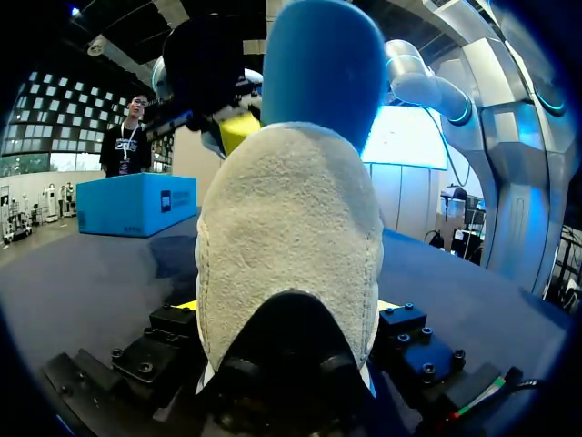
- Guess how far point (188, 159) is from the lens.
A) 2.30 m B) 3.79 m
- A
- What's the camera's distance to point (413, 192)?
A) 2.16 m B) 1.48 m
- A
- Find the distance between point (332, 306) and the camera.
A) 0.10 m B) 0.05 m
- B
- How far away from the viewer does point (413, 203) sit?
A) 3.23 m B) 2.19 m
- B
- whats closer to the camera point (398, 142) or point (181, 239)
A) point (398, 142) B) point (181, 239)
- B
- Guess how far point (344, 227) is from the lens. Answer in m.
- 0.05 m
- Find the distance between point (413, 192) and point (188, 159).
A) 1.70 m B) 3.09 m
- B
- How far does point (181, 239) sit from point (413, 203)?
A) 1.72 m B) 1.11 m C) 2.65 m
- C
